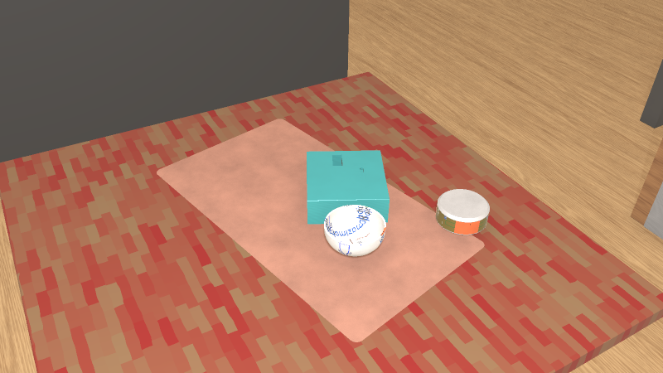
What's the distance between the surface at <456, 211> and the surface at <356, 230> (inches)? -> around 6.4 inches
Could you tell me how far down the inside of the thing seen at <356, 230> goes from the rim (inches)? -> around 1.6 inches
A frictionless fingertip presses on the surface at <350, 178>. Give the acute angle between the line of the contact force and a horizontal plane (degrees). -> around 90 degrees
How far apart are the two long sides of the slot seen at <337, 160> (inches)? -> around 0.7 inches
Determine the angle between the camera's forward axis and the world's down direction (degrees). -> around 53 degrees
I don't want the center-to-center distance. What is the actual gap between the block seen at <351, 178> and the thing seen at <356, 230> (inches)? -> around 0.3 inches
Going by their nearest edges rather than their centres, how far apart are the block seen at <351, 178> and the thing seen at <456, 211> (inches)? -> around 3.2 inches
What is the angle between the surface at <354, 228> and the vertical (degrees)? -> around 48 degrees
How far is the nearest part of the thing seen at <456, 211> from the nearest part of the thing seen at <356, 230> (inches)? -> around 4.0 inches
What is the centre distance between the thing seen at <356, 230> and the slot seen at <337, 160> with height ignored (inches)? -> around 6.6 inches
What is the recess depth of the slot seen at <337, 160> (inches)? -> around 0.7 inches
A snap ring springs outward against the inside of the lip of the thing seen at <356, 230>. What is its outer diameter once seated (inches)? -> around 3.5 inches
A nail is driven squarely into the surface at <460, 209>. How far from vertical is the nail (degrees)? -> around 0 degrees
